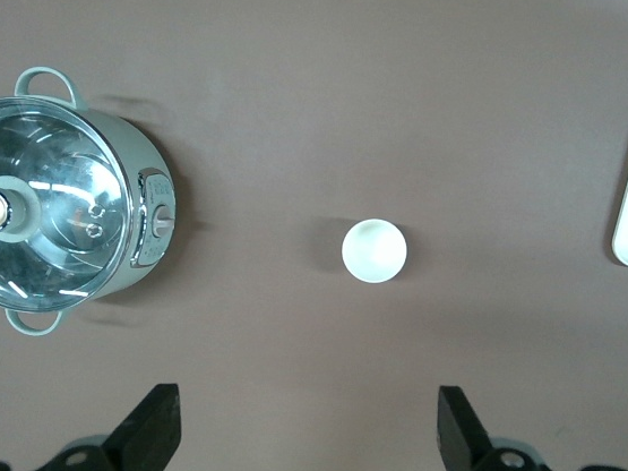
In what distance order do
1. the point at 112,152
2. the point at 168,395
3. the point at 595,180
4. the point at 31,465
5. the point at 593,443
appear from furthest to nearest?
1. the point at 31,465
2. the point at 593,443
3. the point at 595,180
4. the point at 112,152
5. the point at 168,395

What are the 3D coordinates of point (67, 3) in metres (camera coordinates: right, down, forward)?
(-0.334, -0.313, 0.613)

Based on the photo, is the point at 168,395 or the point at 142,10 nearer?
the point at 168,395

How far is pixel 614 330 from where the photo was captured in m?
0.586

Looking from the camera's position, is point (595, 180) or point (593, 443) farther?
point (593, 443)

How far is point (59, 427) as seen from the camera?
683 millimetres

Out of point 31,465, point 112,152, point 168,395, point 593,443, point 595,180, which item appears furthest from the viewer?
point 31,465

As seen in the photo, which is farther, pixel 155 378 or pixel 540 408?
pixel 155 378

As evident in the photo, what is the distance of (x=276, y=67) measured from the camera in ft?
1.950

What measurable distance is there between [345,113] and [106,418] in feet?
1.886

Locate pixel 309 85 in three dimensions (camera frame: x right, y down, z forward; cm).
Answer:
(-0.6, -20.1, 59.3)

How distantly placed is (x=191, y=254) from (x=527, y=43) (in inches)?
21.11

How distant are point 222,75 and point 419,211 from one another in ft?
1.066

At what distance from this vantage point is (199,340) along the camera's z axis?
2.123 feet

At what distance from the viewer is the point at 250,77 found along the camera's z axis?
0.599 meters

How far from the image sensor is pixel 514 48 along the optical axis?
0.562m

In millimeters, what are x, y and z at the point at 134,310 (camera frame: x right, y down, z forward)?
(-263, 111, 652)

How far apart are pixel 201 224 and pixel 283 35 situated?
0.917 ft

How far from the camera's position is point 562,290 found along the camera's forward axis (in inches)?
23.14

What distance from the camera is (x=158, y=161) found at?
57.5cm

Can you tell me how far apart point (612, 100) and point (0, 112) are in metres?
0.741

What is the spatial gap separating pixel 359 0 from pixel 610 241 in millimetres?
468

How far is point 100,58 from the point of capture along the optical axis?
0.616 metres
